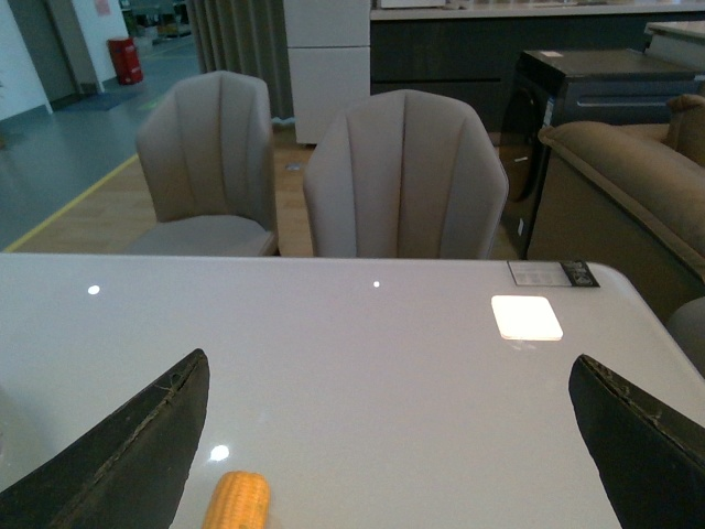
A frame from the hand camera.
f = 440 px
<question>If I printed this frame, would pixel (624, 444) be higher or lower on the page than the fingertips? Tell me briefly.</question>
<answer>In the frame, pixel (624, 444) appears lower than the fingertips.</answer>
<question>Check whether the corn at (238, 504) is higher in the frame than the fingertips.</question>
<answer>No.</answer>
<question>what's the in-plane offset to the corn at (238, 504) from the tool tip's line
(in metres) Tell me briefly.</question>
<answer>Just 0.106 m to the left and 0.290 m down.</answer>
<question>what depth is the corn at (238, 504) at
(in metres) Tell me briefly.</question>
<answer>Roughly 0.372 m from the viewpoint.</answer>
